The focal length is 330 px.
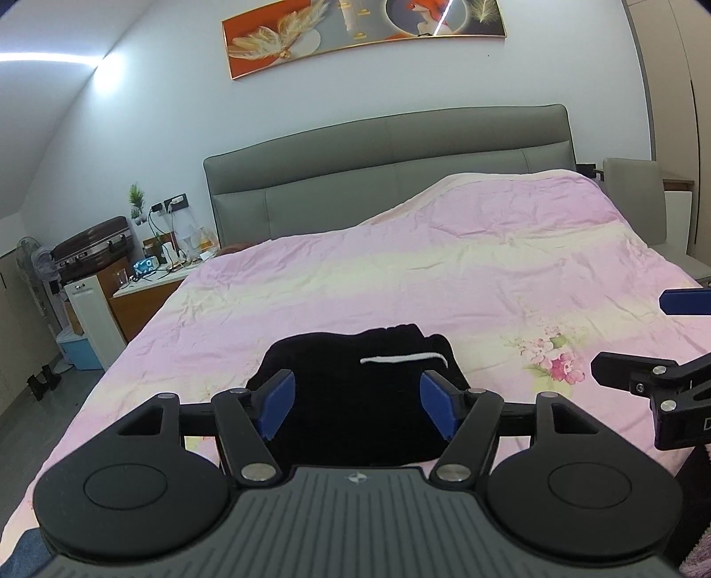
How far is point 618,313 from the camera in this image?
515 mm

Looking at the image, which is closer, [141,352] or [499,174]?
[141,352]

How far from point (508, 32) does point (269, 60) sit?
4.156 feet

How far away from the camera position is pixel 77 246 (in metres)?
1.409

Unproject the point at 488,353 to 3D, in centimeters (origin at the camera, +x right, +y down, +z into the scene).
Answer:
(22.2, 9.4, 52.7)

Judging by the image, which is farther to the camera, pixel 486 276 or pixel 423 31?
pixel 423 31

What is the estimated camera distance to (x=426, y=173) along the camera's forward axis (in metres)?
1.378

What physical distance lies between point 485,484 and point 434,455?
319mm

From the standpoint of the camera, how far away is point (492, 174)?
1.236 meters

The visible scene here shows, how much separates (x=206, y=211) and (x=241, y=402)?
1.858m

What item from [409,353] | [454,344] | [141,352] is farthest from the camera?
[141,352]

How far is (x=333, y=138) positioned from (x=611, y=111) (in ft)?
5.263

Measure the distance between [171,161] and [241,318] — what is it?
1.380 m

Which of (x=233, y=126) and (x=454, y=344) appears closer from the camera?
(x=454, y=344)

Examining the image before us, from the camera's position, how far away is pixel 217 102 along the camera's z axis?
1452mm

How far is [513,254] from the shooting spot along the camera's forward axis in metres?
0.844

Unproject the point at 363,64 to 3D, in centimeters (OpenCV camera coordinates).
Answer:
(3.3, -114.9, 135.2)

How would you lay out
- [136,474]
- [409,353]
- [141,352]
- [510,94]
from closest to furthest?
[136,474], [409,353], [141,352], [510,94]

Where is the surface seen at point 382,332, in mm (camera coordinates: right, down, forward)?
(40, 55, 520)

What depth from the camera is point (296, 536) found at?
0.044 meters

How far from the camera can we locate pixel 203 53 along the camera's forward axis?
1.329 metres

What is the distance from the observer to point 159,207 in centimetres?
168.9

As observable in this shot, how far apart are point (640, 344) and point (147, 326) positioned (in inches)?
45.30
